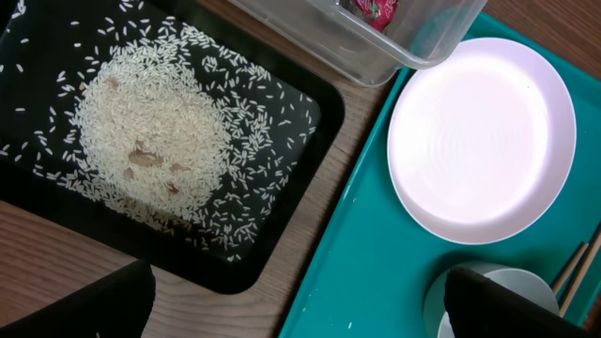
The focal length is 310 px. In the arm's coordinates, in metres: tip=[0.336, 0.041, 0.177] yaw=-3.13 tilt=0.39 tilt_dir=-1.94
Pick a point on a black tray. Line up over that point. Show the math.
Black tray: pixel (312, 101)
Going straight down, the gripper lands at: (269, 187)
Offset right in the picture: about 0.038 m
Offset up in the picture: about 0.077 m
Picture right, in the arm's axes = (cos(yaw), sin(yaw)) = (cos(-3.13), sin(-3.13)) = (-1.000, -0.012)
Picture up, in the arm's axes = (-sin(yaw), cos(yaw)) = (0.012, -1.000)
Move = offset right * picture right + offset up * picture up = 0.038 * (-1.000, -0.012) + 0.077 * (0.012, -1.000) = (-0.037, -0.077) m
Target = tip + move = (0.336, 0.041) + (-0.037, -0.077) = (0.299, -0.036) m
Distance to move = sqrt((-0.037)^2 + (-0.077)^2) = 0.085 m
Lined up to begin with (within 0.02 m)? 0.085 >= 0.02, so no
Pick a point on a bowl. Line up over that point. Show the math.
Bowl: pixel (526, 280)
Going straight down, the gripper lands at: (269, 187)
Offset right in the picture: about 0.229 m
Offset up in the picture: about -0.082 m
Picture right, in the arm's axes = (cos(yaw), sin(yaw)) = (cos(-3.13), sin(-3.13)) = (-1.000, -0.012)
Picture up, in the arm's axes = (-sin(yaw), cos(yaw)) = (0.012, -1.000)
Move = offset right * picture right + offset up * picture up = 0.229 * (-1.000, -0.012) + (-0.082) * (0.012, -1.000) = (-0.230, 0.079) m
Target = tip + move = (0.336, 0.041) + (-0.230, 0.079) = (0.106, 0.120) m
Distance to move = sqrt((-0.230)^2 + 0.079^2) = 0.243 m
Lined up to begin with (within 0.02 m)? 0.243 >= 0.02, so no
